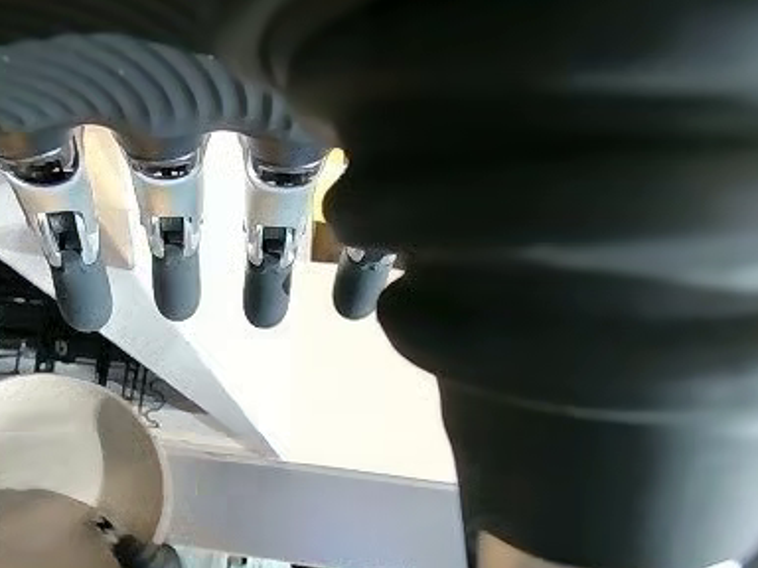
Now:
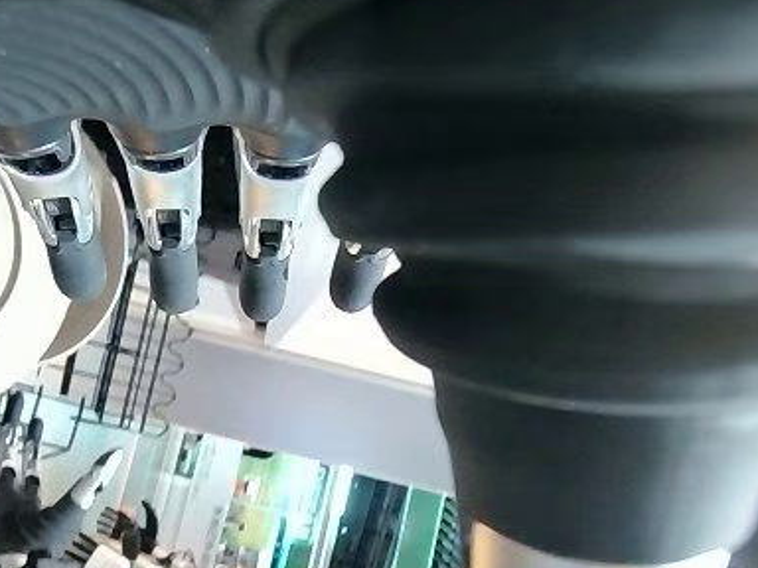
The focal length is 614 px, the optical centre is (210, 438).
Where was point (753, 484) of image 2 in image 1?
on the gripper
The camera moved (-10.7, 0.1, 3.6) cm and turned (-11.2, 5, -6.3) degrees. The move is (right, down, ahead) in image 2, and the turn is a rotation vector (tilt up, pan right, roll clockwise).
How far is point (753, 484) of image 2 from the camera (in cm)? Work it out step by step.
In image 1: it moves with the camera, so can't triangulate
Depth ≈ 6.3 cm
